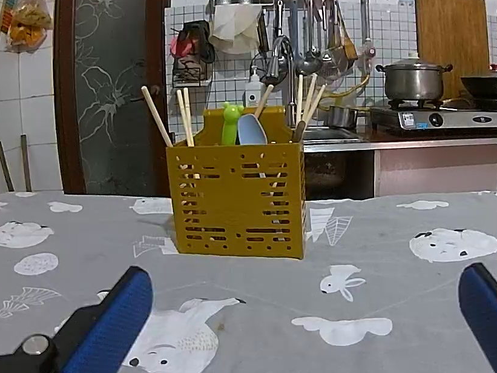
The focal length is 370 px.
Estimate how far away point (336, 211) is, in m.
0.533
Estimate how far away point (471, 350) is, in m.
0.226
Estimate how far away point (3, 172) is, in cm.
137.7
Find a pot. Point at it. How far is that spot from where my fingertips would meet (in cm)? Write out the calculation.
Where the fingertips would meet: pixel (306, 260), depth ≈ 12.9 cm
Pot: pixel (408, 80), depth ≈ 138.7 cm
Ahead = object depth - fingertip depth = 138.7 - 12.9 = 125.8 cm
Right of the fingertips ≈ 40.5 cm
Down from the fingertips ≈ -33.3 cm
Straight-line distance = √(ahead² + right² + down²) = √(125.8² + 40.5² + (-33.3)²) = 136.3 cm
